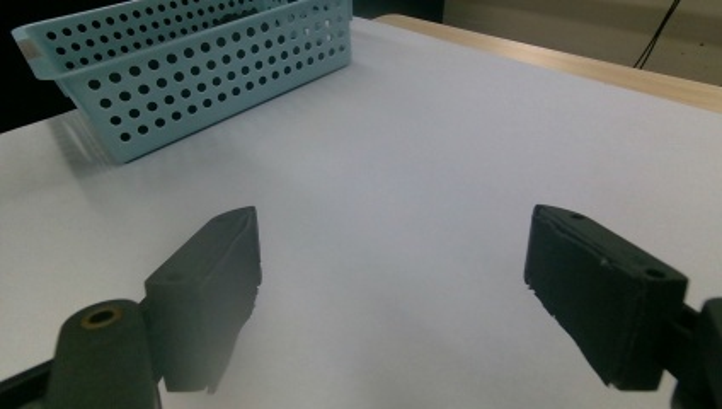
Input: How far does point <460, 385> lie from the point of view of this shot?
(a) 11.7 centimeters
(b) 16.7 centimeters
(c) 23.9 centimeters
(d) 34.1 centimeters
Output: b
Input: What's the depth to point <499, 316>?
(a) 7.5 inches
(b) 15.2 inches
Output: a
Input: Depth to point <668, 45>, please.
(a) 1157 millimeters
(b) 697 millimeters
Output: a
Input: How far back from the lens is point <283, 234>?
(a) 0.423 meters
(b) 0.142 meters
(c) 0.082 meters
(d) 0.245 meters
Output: d
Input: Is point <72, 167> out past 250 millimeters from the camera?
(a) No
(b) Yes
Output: b
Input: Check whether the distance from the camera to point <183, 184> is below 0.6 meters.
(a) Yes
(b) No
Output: a
